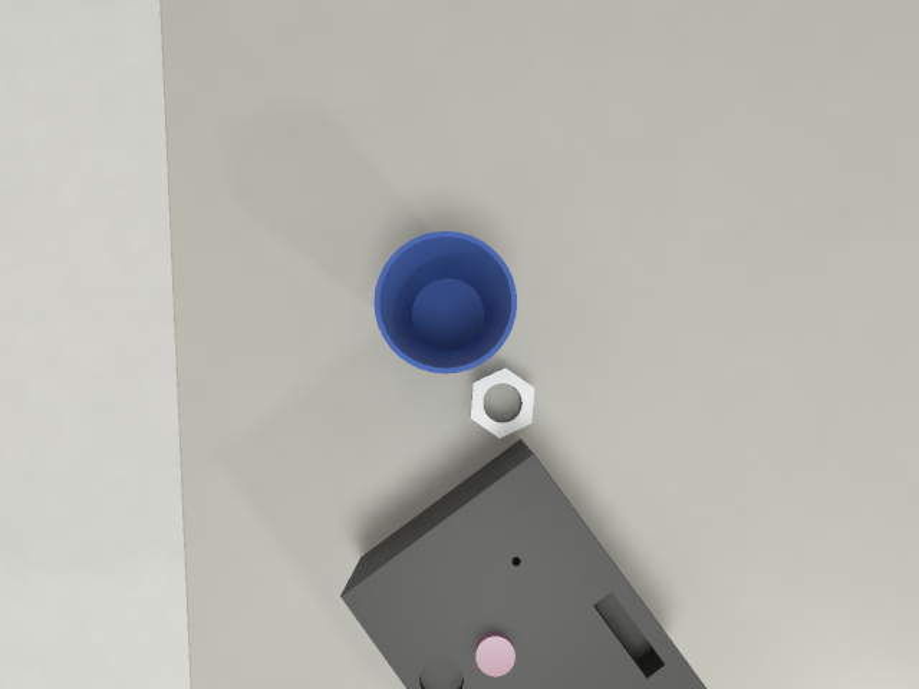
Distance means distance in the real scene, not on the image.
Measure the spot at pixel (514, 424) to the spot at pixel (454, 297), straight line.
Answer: ~9.1 cm
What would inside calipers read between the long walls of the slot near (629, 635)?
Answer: ~1.3 cm
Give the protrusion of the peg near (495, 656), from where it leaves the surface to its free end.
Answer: ~0.7 cm
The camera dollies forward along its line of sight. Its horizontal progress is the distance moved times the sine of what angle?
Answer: ~2 deg
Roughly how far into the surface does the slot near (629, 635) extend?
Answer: ~2.2 cm
